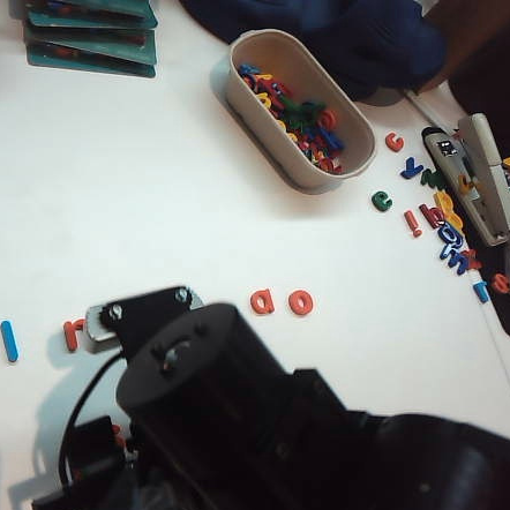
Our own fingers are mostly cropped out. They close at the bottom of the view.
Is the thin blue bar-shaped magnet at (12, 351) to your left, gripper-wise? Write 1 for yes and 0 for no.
1
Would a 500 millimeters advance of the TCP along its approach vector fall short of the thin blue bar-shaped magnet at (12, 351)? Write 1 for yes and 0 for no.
0
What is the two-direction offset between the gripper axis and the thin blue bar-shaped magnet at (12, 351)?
left 128 millimeters, then down 159 millimeters
